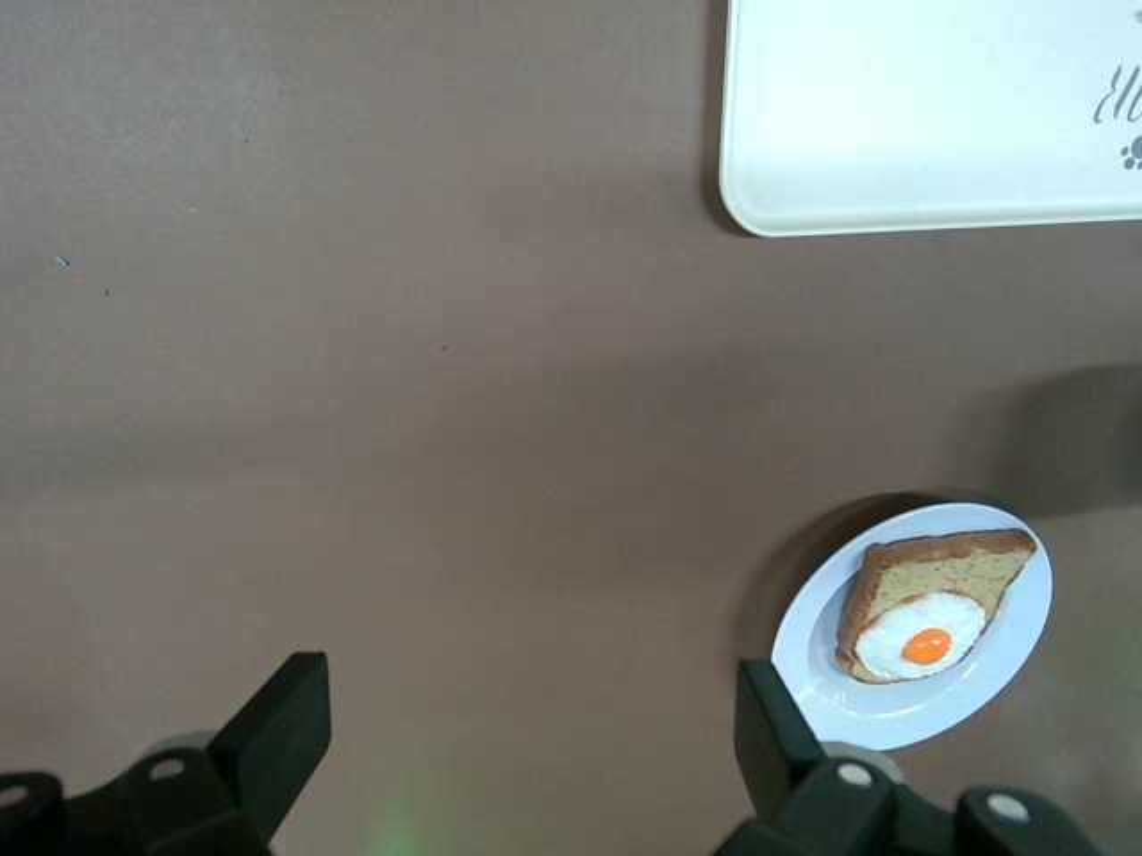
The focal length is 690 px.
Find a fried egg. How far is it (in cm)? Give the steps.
Location: (925, 633)
Edge pixels: (864, 665), (982, 606)
Apparent size = √((982 − 864)² + (665 − 606)²) = 132 px
Real size ≈ 9.1 cm
Depth = focal length × real size ÷ apparent size = 690 × 9.1 ÷ 132 = 47.6 cm
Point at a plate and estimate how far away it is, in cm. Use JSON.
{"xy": [843, 708], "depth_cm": 52.2}
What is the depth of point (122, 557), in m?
0.40
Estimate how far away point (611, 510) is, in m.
0.45
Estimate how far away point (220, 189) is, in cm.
33.8
